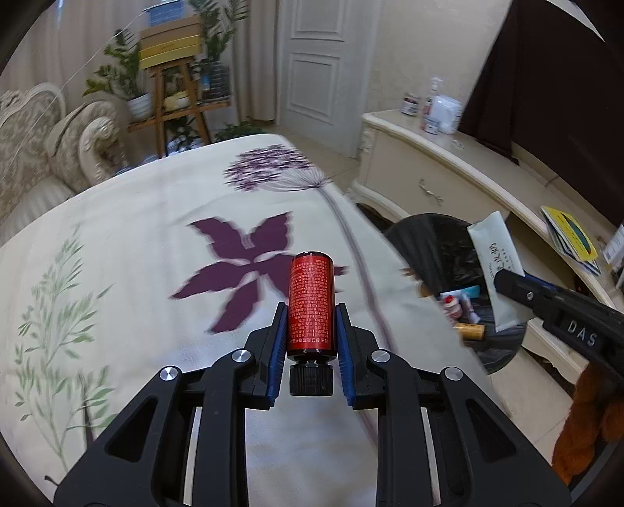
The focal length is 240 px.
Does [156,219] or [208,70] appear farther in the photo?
[208,70]

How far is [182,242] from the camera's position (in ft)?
0.652

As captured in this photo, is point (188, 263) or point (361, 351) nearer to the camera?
point (361, 351)

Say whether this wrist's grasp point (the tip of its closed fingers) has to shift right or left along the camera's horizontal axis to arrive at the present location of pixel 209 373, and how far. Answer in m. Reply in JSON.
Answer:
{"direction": "left", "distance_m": 0.033}

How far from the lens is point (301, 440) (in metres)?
0.109

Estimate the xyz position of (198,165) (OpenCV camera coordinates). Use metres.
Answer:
(-0.155, -0.117, 0.285)

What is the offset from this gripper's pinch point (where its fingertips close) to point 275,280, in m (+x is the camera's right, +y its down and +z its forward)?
(-0.028, -0.013, 0.049)

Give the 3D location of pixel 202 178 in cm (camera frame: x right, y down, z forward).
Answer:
(-13.6, -9.0, 26.5)

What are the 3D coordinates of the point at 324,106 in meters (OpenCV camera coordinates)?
(0.083, -1.080, 1.554)

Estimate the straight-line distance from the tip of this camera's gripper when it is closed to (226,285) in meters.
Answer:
0.080

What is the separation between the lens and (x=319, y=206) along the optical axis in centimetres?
24.0

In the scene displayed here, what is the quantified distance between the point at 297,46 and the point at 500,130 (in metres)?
1.542

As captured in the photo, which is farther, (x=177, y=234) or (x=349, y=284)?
(x=177, y=234)

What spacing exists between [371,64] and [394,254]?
4.933ft

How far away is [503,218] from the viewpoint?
0.617 m

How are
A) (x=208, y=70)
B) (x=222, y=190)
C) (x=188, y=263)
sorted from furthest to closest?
(x=208, y=70), (x=222, y=190), (x=188, y=263)

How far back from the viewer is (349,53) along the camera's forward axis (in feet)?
3.750

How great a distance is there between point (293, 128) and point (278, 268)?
2024mm

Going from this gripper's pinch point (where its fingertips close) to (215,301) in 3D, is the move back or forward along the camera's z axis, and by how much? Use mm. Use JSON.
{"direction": "forward", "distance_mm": 34}

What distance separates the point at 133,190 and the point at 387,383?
34.4 centimetres

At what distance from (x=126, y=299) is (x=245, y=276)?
0.360 feet

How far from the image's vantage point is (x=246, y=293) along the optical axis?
17.1cm

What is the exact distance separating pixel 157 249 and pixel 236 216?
0.277 feet

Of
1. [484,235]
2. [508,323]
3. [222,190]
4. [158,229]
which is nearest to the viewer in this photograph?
[508,323]

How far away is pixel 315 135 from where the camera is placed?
5.813 ft

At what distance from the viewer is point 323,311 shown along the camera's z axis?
0.352ft

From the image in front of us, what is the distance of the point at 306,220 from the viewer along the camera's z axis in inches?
8.85
